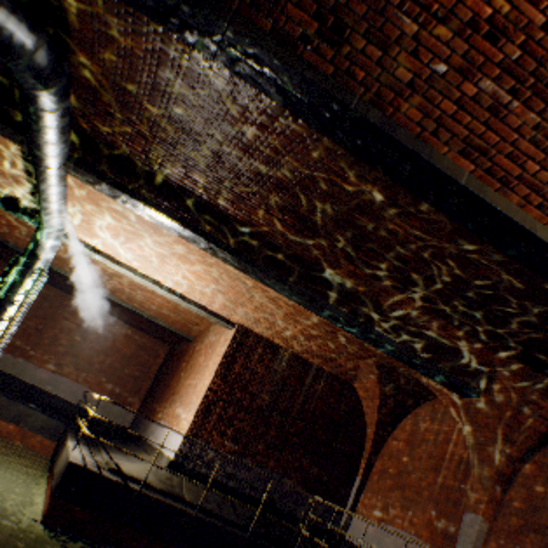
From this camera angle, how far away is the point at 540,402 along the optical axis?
33.0 ft

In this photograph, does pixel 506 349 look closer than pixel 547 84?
No

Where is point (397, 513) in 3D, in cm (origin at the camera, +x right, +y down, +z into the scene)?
(290, 570, 1295)

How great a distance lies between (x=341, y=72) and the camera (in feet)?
15.8

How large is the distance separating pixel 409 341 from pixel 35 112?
7131 millimetres

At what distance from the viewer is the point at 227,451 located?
13.8m

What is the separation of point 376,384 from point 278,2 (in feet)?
36.9

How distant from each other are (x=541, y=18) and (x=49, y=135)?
6.22m

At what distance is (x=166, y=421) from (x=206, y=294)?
484cm

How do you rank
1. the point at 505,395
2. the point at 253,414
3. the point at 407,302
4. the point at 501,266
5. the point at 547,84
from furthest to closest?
the point at 253,414 → the point at 505,395 → the point at 407,302 → the point at 501,266 → the point at 547,84

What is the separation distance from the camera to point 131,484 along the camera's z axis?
1111 cm

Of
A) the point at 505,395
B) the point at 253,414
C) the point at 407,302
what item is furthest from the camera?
the point at 253,414

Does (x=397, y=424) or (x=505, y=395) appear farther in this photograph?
(x=397, y=424)

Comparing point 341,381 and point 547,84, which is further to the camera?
point 341,381

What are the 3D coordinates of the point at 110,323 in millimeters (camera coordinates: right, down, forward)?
(-6774, 2128, 23038)

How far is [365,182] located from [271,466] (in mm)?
9819

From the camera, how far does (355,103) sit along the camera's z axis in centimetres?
492

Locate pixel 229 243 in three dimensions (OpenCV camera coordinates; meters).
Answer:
(-0.76, -0.49, 9.57)

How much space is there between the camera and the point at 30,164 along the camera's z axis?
1135cm

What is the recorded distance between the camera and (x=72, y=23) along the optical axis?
6.37 meters

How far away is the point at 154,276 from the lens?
13967 mm

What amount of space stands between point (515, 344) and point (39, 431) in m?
16.5

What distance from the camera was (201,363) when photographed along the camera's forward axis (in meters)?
16.1
